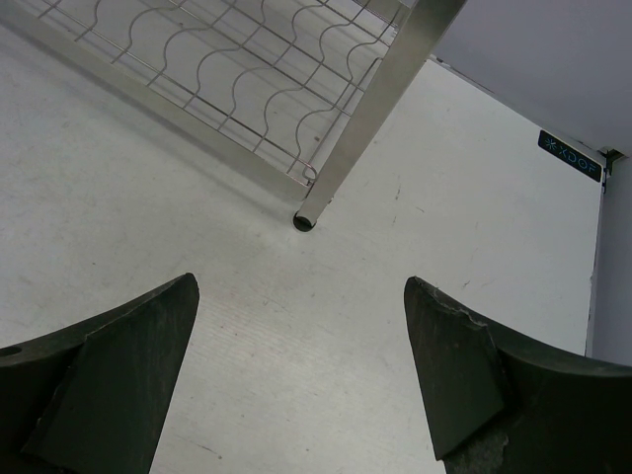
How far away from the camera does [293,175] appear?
16.51 inches

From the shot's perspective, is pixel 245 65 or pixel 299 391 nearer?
pixel 299 391

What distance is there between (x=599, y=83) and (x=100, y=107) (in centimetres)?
61.5

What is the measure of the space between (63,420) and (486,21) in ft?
1.972

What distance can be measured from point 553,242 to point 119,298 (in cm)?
50.1

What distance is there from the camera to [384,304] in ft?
1.303

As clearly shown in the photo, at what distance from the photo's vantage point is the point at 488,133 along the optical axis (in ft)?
1.724

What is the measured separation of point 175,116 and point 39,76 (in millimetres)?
160

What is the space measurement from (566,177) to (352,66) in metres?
0.338

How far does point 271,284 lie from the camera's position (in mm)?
372

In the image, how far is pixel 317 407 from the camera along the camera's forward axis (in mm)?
345

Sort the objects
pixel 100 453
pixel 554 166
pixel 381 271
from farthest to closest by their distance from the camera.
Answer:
pixel 554 166, pixel 381 271, pixel 100 453

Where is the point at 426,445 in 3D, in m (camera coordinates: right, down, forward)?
(0.103, 0.190, 0.359)

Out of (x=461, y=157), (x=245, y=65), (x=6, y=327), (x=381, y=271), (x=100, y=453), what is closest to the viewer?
(x=100, y=453)

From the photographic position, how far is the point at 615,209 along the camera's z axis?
547 mm

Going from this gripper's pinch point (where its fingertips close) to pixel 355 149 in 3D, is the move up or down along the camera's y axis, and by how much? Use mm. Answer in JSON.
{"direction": "up", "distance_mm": 83}

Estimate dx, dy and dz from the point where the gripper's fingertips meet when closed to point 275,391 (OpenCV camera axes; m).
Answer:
(-0.030, 0.115, 0.191)

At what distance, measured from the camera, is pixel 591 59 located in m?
0.491

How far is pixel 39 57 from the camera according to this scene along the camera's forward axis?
1.263 feet

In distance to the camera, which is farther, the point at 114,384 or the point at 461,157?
the point at 461,157

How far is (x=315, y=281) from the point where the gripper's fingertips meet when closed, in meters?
0.237

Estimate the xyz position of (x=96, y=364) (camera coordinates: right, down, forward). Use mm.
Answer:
(-47, 26, 82)

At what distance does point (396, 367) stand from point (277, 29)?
1.389 ft

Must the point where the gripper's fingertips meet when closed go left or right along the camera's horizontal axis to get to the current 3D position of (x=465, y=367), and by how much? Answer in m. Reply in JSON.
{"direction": "right", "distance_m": 0.042}

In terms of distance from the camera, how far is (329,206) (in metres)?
0.420

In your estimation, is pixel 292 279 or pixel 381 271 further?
pixel 381 271

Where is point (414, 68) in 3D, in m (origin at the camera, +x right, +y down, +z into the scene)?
(0.053, -0.095, 0.210)
